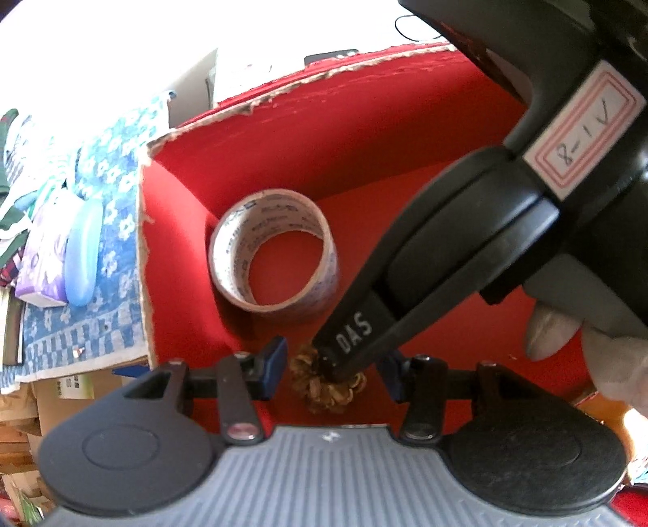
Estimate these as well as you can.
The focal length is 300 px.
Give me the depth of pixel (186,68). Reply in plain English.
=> I'd estimate 40.1 cm.
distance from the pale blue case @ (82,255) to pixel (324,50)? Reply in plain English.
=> Estimated: 39.8 cm.
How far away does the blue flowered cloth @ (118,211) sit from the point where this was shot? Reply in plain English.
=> 30.3 cm.
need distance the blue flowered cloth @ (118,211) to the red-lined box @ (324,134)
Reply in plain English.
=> roughly 29.7 cm
